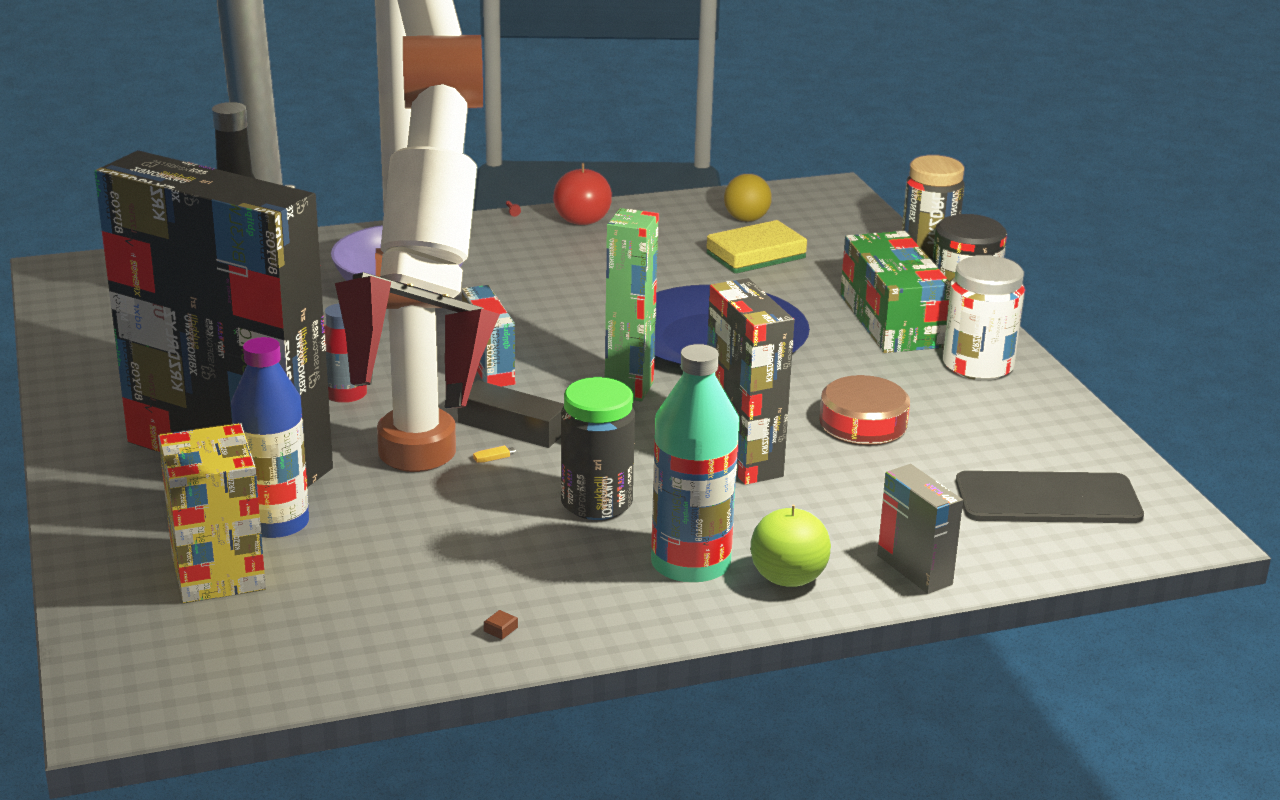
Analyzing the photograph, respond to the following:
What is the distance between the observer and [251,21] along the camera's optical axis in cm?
179.2

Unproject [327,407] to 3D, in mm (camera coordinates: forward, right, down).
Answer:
(1726, -282, 7)

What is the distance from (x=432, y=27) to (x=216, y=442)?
383mm

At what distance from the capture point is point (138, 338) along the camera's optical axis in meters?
1.725

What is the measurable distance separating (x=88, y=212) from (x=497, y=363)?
277.8cm

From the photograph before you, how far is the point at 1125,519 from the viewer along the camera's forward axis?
1704 mm

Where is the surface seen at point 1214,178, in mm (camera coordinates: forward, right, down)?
(4737, 1422, -548)

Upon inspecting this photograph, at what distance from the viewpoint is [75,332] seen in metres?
1.989

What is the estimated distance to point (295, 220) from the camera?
1.612 m

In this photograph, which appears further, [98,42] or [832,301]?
[98,42]

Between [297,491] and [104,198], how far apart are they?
30.8 cm

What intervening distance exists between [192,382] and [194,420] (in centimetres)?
4.0

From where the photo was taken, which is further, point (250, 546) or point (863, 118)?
point (863, 118)

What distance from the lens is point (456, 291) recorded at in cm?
144.3

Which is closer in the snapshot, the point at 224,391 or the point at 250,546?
the point at 250,546

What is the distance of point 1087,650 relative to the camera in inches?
117.72

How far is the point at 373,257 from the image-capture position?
2130mm
